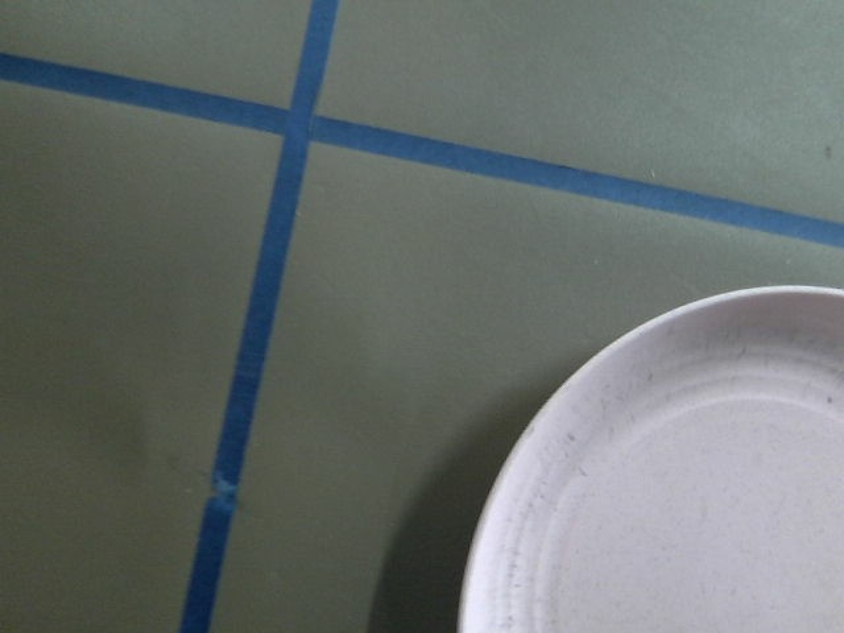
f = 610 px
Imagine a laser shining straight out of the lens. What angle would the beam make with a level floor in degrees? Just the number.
84
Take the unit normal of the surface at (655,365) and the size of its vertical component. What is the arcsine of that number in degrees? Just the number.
60
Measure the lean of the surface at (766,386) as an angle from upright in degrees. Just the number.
79
